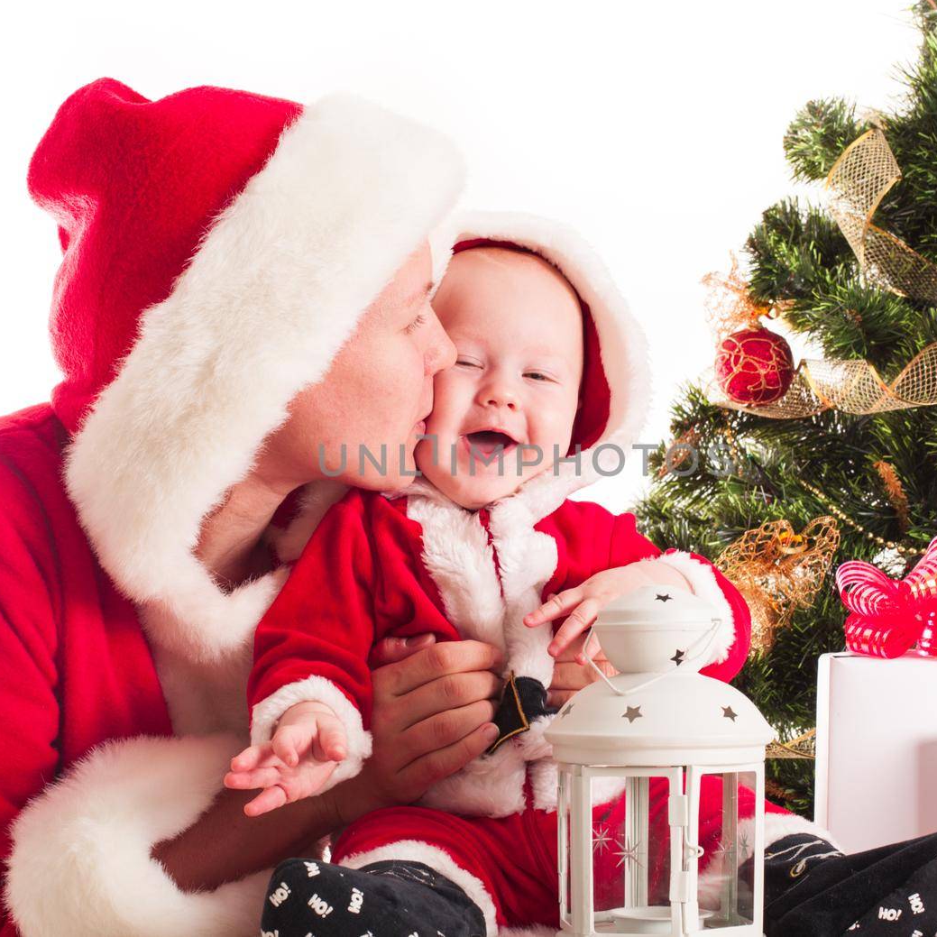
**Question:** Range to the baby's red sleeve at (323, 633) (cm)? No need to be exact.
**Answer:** Approximately 138 cm

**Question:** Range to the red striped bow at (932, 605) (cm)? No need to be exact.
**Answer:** Approximately 162 cm

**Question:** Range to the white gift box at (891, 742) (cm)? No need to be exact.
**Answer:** Approximately 158 cm

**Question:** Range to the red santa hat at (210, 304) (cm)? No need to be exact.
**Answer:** Approximately 132 cm

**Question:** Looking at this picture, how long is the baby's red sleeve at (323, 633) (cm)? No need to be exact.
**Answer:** Approximately 20 cm

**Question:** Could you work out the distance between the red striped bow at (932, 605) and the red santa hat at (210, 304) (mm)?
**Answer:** Approximately 649 mm

